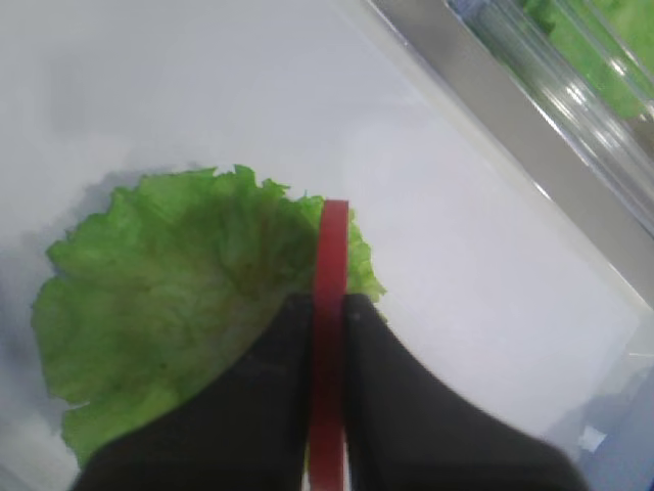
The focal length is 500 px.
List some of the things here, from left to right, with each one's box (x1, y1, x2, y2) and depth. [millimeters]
1. green lettuce leaf: [33, 167, 384, 465], 170 mm
2. clear plastic container: [450, 0, 654, 233], 194 mm
3. green lettuce leaf: [520, 0, 654, 118], 216 mm

